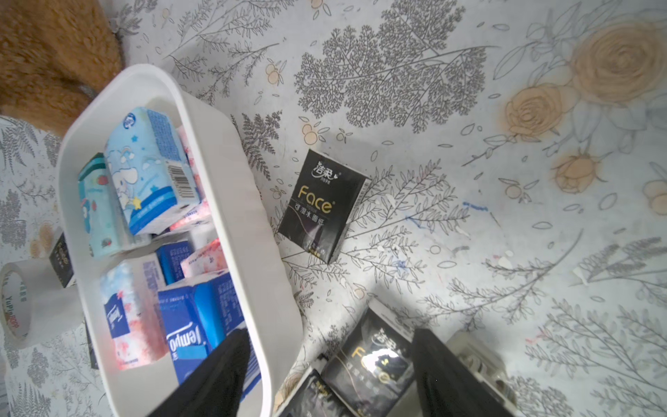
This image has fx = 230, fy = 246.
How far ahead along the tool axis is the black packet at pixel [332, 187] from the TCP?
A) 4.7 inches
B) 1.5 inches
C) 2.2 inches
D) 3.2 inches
D)
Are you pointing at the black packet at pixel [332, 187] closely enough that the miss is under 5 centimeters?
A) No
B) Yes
B)
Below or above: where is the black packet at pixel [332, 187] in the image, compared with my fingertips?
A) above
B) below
A)
